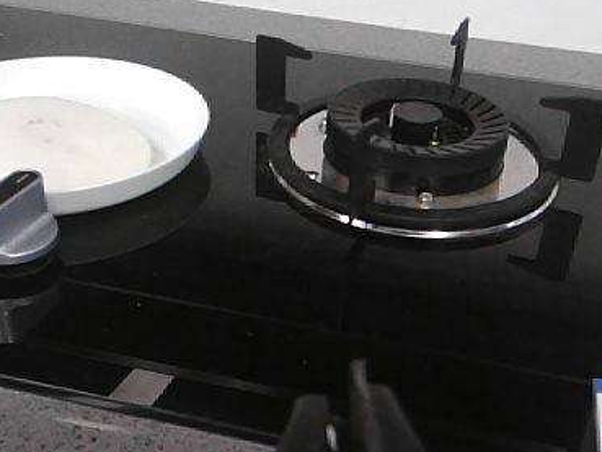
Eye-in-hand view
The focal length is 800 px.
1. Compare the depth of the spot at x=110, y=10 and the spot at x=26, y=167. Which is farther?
the spot at x=110, y=10
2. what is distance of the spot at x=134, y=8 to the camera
741 millimeters
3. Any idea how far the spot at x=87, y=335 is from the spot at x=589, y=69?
490 millimeters
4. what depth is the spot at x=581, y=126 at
439 millimeters
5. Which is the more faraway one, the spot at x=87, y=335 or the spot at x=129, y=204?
the spot at x=129, y=204
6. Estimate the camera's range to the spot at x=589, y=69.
662 millimeters
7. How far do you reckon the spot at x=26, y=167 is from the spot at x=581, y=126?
298 millimeters
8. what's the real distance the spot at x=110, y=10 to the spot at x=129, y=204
354 millimeters
